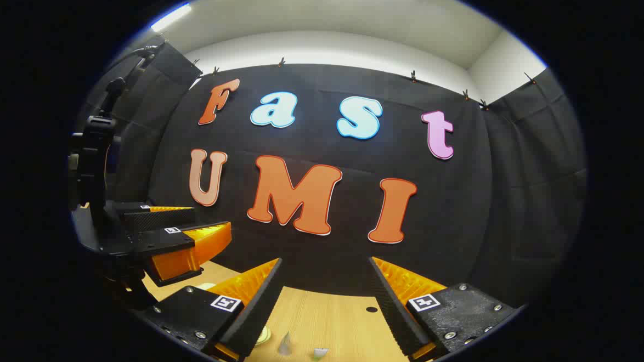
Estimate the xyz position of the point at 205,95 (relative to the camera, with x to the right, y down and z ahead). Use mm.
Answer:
(-731, -609, 793)

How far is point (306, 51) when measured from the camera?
32.61 inches

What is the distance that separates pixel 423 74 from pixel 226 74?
1.23 m

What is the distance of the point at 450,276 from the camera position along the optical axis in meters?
0.58

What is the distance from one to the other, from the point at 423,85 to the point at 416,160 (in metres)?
0.52

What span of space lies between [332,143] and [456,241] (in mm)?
775

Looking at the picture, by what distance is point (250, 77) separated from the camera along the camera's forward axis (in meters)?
0.78

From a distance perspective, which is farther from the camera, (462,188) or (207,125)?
(207,125)

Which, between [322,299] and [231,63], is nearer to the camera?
[322,299]

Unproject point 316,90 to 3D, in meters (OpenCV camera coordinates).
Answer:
(-0.029, -0.483, 0.734)

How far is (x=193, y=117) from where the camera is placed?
0.77m

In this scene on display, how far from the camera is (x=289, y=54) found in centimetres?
83.4

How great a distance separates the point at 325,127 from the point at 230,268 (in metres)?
0.87

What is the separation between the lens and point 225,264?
67.7cm

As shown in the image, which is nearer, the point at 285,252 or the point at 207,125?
the point at 285,252

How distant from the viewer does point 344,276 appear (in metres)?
0.64

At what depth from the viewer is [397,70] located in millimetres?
759
